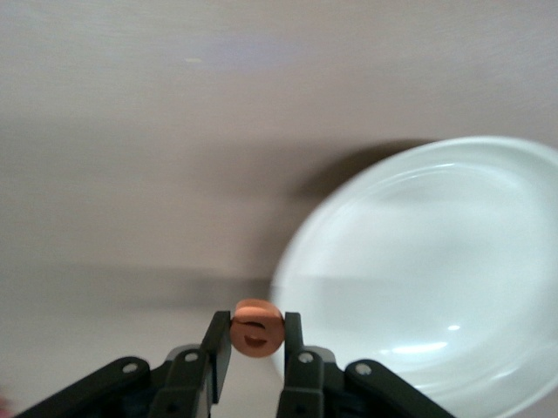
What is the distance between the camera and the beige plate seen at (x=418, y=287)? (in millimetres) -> 210 millimetres
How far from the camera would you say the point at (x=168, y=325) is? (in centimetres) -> 21.6 centimetres
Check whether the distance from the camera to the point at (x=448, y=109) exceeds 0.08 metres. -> yes
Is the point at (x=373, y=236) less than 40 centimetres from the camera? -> yes
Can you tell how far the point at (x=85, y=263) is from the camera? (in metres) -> 0.200 metres
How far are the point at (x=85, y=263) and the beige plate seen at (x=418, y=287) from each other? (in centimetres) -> 20.3 centimetres
